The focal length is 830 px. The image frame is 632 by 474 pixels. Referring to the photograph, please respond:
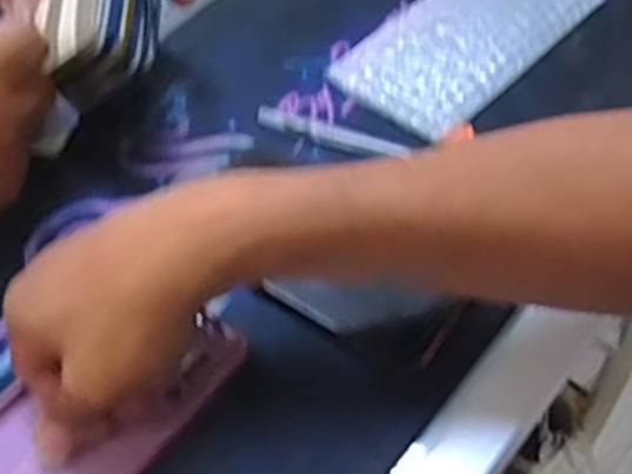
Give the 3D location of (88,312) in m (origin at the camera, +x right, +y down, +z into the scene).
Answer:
(-0.086, 0.029, 0.327)

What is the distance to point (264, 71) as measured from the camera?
1.723 feet

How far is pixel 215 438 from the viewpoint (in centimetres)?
39.6

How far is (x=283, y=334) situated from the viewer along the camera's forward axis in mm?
420

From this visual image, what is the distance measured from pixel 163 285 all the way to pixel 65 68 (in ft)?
0.568

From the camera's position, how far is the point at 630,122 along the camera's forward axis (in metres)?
0.315

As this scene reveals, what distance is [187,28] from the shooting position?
0.555 meters

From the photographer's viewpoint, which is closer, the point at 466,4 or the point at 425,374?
the point at 425,374

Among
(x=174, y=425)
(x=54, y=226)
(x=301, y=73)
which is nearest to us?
(x=174, y=425)

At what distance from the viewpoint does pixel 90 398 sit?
0.342 meters

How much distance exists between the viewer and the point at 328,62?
0.523 m

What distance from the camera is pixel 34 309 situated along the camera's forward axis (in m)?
0.343

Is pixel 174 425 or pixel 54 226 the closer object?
pixel 174 425

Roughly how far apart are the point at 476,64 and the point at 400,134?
0.070 metres

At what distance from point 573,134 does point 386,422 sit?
6.52 inches

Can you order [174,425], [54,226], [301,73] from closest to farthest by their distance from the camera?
1. [174,425]
2. [54,226]
3. [301,73]

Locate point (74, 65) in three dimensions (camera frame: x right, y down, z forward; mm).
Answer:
(-123, -89, 439)

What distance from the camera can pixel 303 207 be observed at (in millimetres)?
316

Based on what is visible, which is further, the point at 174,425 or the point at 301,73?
the point at 301,73

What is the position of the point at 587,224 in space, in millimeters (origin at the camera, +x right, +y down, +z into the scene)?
(103, -5, 308)

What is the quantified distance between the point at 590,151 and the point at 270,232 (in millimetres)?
125

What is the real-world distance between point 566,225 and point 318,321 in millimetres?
153

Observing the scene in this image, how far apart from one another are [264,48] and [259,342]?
0.691 feet
